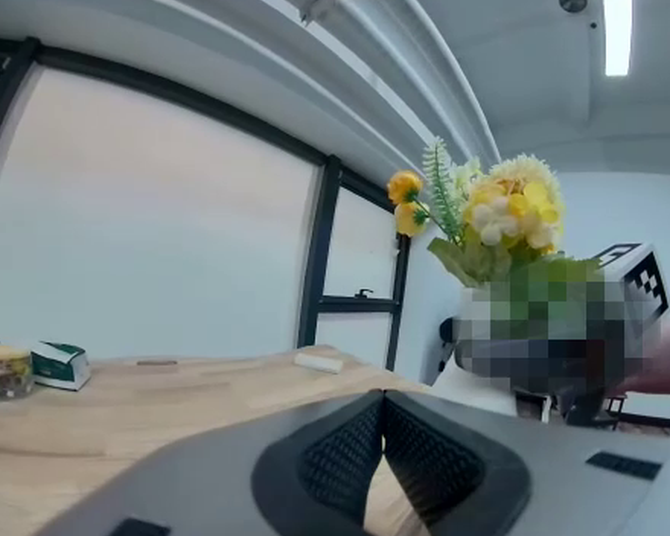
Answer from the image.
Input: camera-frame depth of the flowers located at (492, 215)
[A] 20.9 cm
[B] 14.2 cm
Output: B
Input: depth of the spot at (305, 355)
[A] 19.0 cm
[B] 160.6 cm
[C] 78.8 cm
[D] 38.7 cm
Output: C
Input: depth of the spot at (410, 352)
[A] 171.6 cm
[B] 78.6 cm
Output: A
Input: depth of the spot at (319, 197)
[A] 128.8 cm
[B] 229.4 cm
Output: A
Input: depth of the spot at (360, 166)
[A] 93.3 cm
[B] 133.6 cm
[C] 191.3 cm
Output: B
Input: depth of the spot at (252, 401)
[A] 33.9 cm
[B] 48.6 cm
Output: B
